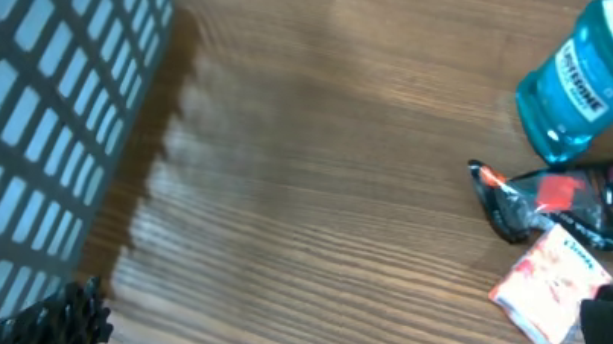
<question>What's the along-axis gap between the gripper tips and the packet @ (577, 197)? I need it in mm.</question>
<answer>approx. 250 mm</answer>
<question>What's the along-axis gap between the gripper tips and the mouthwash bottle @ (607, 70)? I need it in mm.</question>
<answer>approx. 231 mm</answer>
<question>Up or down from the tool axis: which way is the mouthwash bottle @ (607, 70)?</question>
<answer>down</answer>
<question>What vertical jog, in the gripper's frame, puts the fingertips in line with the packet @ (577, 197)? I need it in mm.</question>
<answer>down: 134 mm</answer>
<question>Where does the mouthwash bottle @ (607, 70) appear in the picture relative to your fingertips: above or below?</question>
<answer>above</answer>
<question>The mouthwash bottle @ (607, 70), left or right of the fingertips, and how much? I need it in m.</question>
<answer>right: 0.169 m</answer>
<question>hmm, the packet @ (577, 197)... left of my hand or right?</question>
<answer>right</answer>
